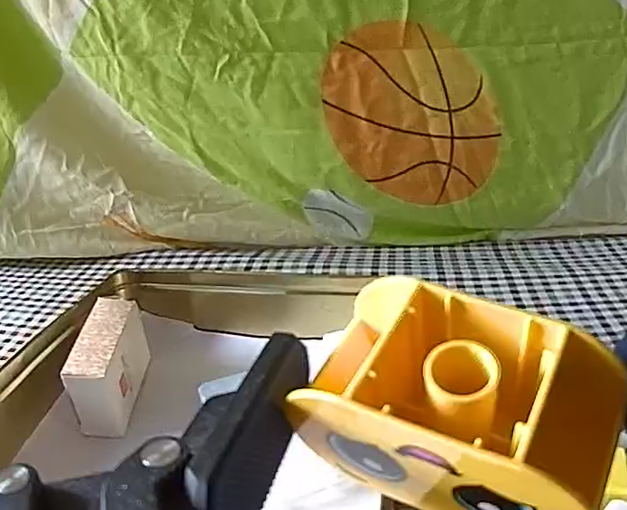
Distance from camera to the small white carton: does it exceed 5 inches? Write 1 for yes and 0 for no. 1
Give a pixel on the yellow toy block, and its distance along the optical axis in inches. (465, 409), 3.4 inches
